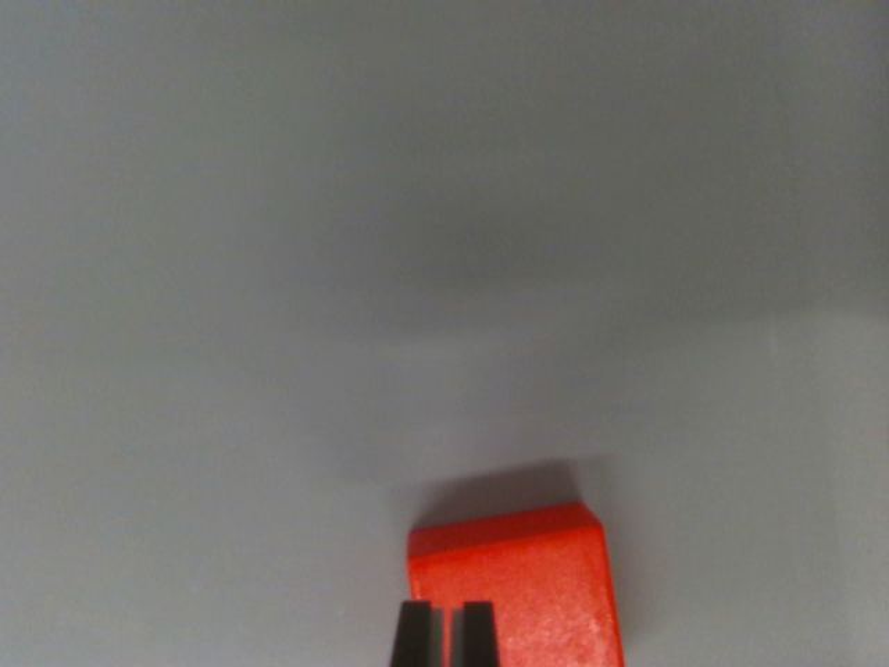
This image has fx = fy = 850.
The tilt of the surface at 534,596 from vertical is 88 deg.
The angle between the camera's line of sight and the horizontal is 85 deg.
